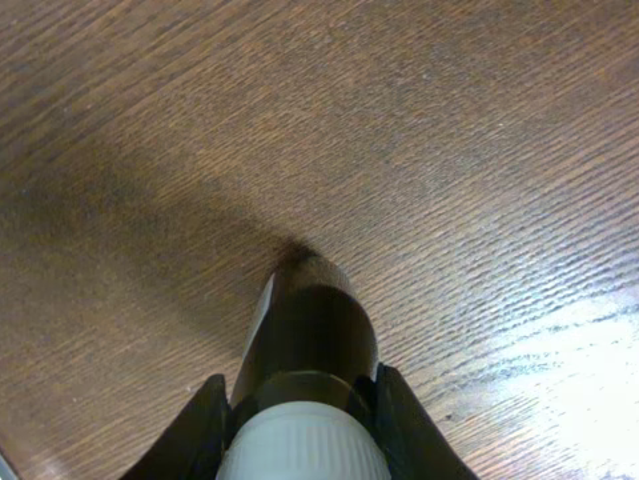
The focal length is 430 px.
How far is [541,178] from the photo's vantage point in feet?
0.56

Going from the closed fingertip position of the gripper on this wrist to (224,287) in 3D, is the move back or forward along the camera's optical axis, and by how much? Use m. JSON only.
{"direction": "forward", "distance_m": 0.072}

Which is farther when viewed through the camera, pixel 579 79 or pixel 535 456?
pixel 535 456

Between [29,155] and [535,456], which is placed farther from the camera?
[535,456]

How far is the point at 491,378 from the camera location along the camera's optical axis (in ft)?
0.59

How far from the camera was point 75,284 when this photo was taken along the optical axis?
0.16 meters

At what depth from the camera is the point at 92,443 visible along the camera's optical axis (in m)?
0.17

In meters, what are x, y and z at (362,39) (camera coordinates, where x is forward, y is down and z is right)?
(0.157, -0.073, 0.015)

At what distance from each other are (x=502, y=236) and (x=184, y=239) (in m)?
0.12

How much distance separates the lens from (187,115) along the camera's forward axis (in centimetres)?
15.6

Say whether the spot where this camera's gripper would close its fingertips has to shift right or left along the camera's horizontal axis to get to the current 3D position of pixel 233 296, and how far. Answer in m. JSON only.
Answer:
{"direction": "left", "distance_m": 0.025}

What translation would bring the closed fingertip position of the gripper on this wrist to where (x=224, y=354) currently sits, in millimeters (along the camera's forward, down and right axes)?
(76, 11, -29)

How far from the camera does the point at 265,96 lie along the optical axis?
0.517 ft

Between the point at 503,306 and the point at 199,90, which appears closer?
the point at 199,90

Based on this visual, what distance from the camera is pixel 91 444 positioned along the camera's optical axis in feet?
0.56

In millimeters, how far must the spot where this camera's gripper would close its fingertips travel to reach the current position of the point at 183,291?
85

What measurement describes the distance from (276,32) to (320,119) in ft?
0.11

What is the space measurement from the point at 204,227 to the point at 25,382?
0.10 metres

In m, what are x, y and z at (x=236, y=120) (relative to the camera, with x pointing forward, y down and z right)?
(0.158, -0.044, -0.031)

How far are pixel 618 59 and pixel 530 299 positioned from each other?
3.66 inches

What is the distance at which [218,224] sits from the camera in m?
0.16

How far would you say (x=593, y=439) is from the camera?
187mm

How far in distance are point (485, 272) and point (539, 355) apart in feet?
0.14

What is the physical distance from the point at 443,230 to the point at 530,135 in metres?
0.05

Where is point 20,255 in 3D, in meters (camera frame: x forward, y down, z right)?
(0.159, 0.006, -0.117)
